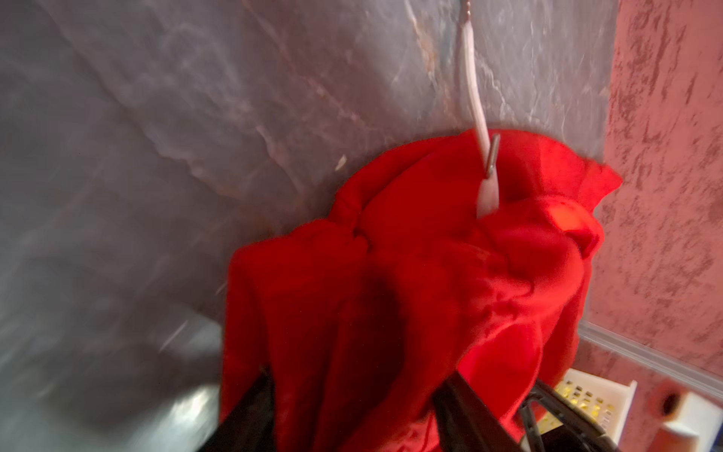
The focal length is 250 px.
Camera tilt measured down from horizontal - 49 degrees
